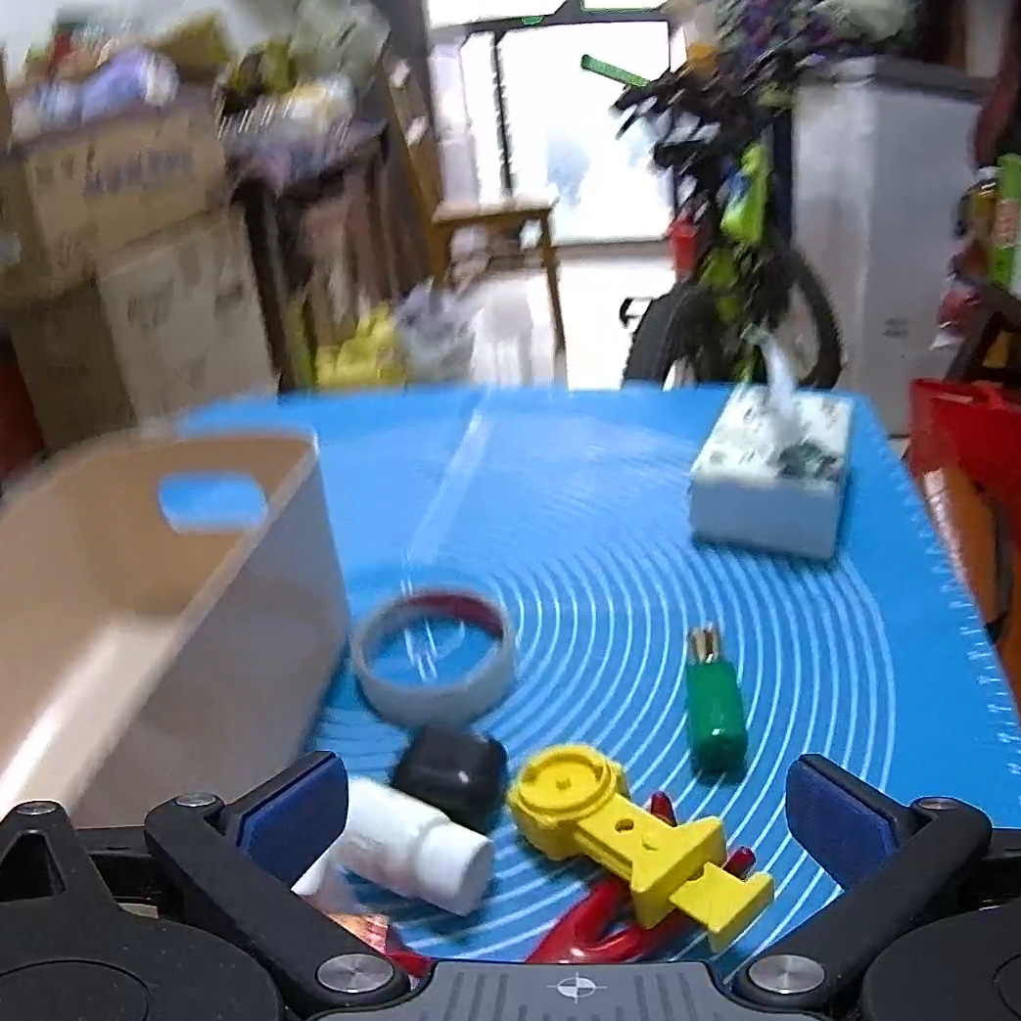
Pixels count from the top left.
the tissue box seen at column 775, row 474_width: 8.6 cm
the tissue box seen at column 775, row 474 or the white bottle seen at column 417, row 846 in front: The white bottle
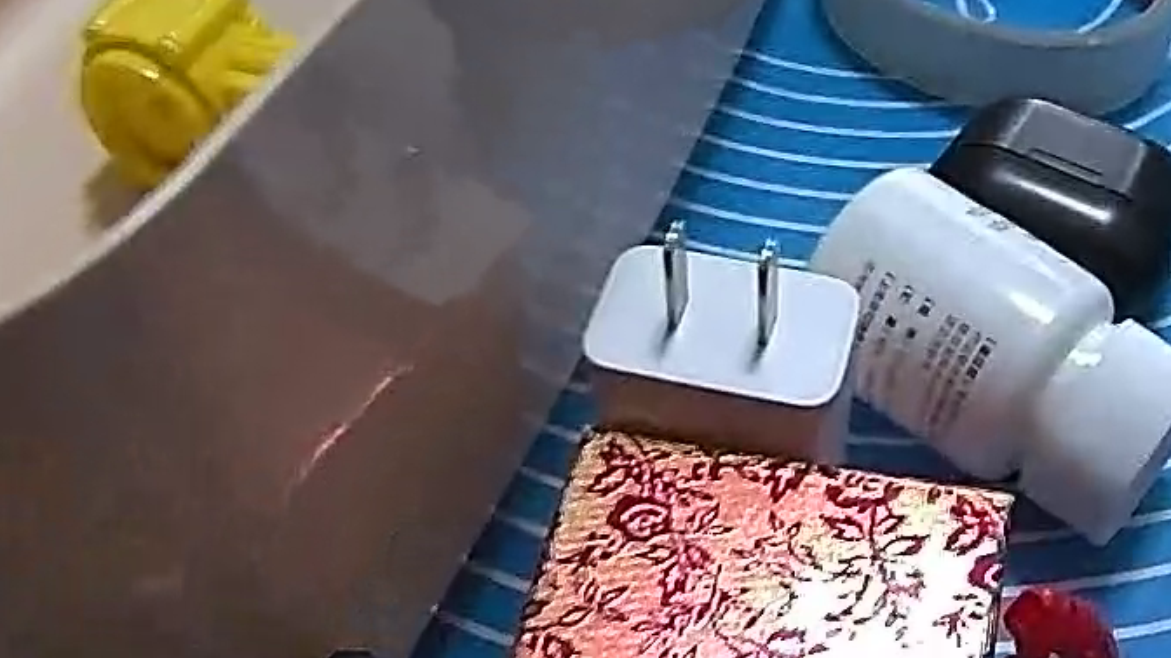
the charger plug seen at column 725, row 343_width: 3.5 cm
